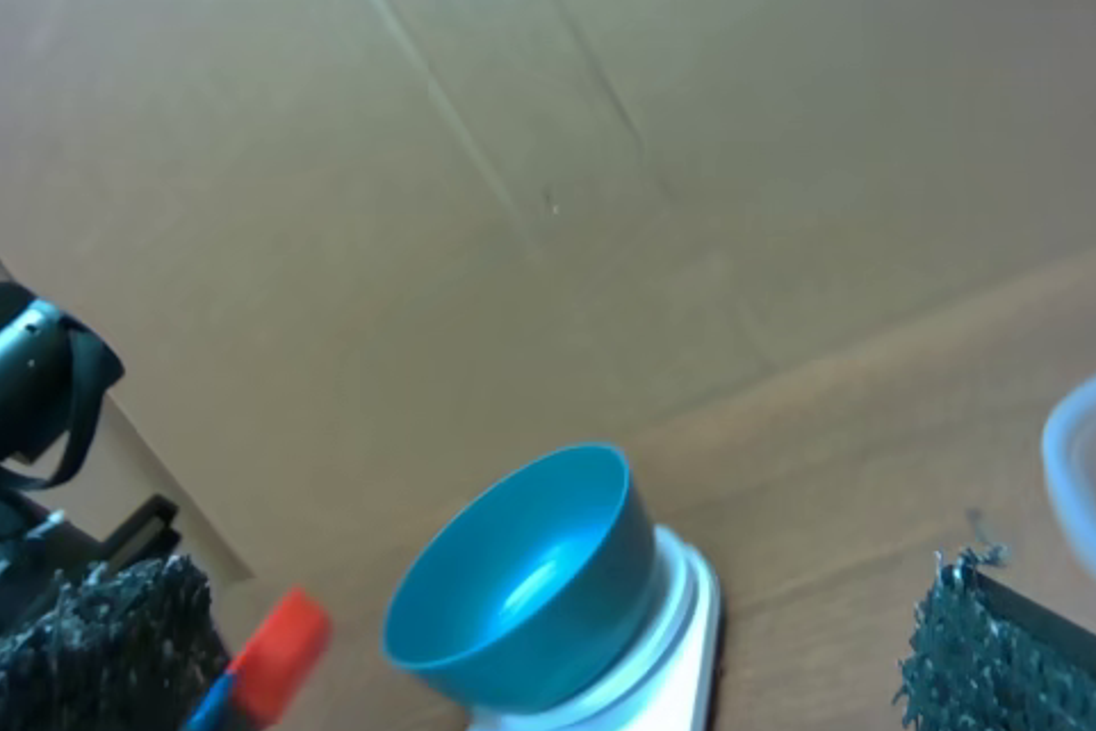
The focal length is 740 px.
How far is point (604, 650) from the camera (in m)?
0.36
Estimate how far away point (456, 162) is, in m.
0.67
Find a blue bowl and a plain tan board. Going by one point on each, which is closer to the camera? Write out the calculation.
Blue bowl: pixel (557, 625), depth: about 34.4 cm
Plain tan board: pixel (880, 438), depth: about 47.7 cm
Compare the depths: 34.4 < 47.7
Answer: blue bowl
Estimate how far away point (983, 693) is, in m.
0.08
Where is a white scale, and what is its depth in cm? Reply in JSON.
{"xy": [648, 704], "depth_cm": 36.1}
